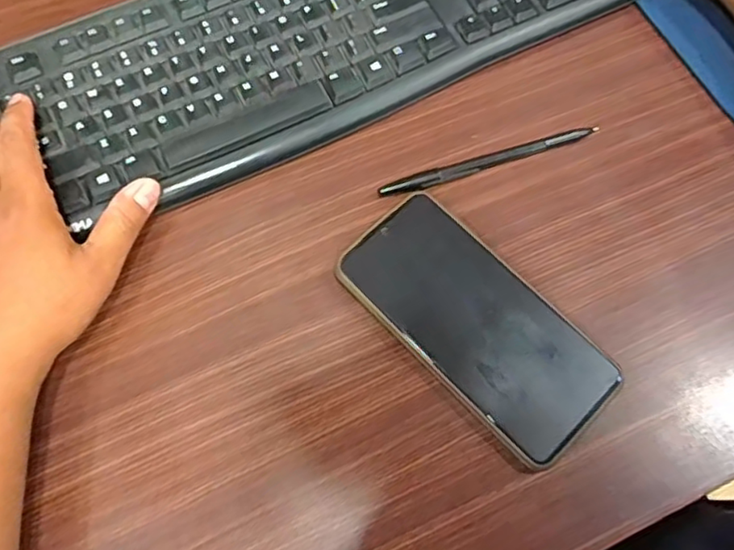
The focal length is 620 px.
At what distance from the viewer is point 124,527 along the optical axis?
326 mm

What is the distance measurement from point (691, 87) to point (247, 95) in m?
0.304

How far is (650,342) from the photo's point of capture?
366 mm

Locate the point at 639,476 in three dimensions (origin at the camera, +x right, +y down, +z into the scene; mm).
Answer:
(150, 111, 340)

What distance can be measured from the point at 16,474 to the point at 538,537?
26.7 cm

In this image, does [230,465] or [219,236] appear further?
[219,236]

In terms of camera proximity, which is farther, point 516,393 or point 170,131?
point 170,131

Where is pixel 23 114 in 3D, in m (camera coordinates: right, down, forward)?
(-0.201, -0.094, 0.362)

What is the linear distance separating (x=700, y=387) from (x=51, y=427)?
1.214ft

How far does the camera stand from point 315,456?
33.9cm

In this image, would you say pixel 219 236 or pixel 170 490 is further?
pixel 219 236

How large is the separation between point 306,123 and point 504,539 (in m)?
0.272

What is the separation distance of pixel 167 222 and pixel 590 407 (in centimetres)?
27.1

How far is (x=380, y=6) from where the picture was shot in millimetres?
421

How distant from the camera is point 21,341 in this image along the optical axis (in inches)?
12.20

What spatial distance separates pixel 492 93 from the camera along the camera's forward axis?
41.7 centimetres

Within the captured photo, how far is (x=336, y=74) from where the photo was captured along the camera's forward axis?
403 mm

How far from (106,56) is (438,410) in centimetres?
31.0

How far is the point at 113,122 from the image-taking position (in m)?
0.388

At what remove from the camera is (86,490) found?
0.332 m

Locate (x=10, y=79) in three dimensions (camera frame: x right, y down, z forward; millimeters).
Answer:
(-231, -127, 399)
